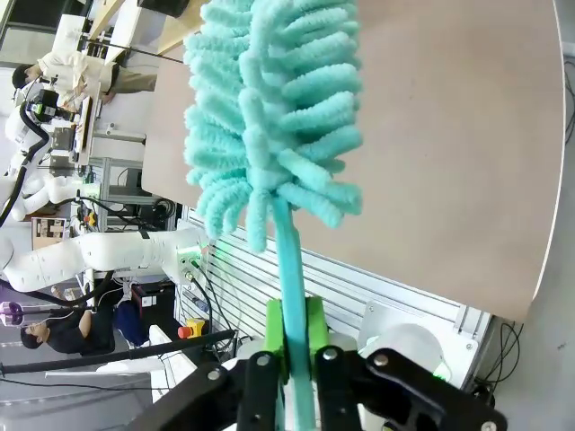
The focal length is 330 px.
### How much farther than the teal duster @ x=270, y=118 is point x=471, y=30 from the camera? Roughly is fine.
219 millimetres

### I want to know how far point x=382, y=92 is from the camera. Roughly is fine.
458 millimetres

### Which is the closer of the two, point x=329, y=413 or point x=418, y=21?
Point x=329, y=413

### Point x=396, y=31 closer than 700 millimetres to the lens?
Yes

### Give me the range from the camera to point x=464, y=79. Roughly is fine.
345 millimetres

### how far point x=464, y=79 from the teal duster @ x=270, y=118
Roughly is fine.
373 millimetres

